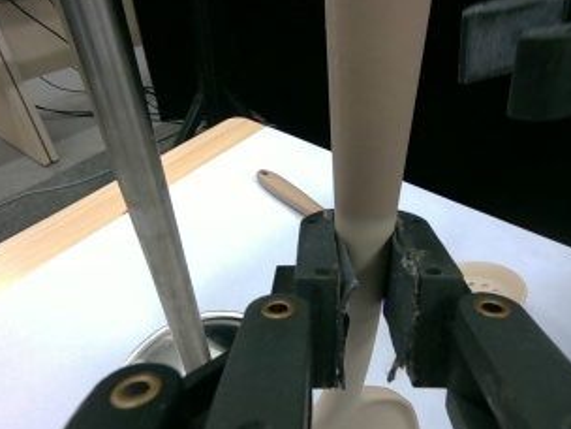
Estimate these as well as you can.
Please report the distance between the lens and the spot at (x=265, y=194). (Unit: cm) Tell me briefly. It's roughly 49.4 centimeters from the lens.
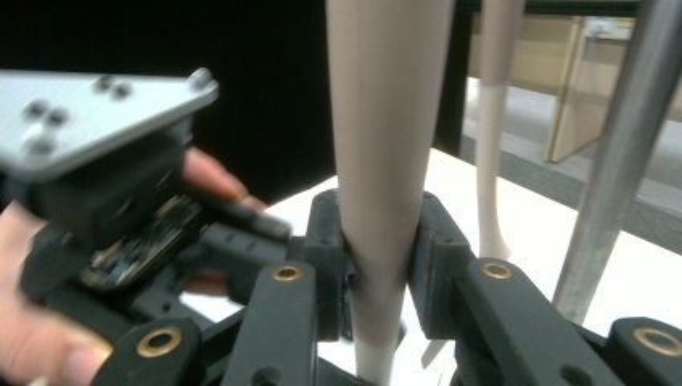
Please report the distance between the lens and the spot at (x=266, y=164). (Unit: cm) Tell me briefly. It's roughly 102.8 centimeters from the lens.
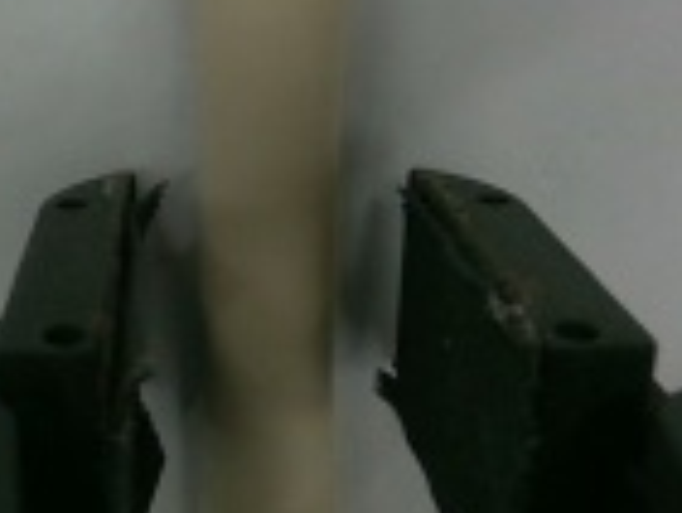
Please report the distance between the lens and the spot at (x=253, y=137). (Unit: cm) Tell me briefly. It's roughly 8.7 centimeters from the lens.
